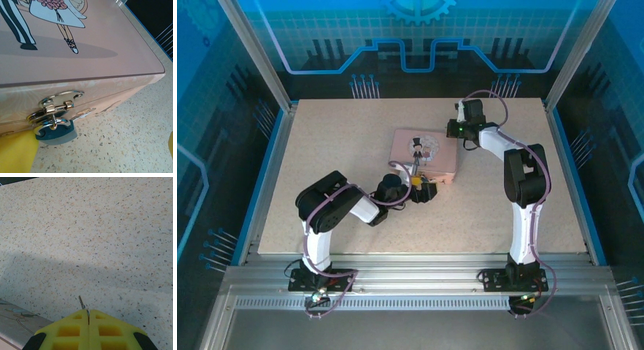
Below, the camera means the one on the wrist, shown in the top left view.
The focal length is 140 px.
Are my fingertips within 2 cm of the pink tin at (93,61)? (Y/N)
N
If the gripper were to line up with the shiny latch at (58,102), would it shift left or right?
left
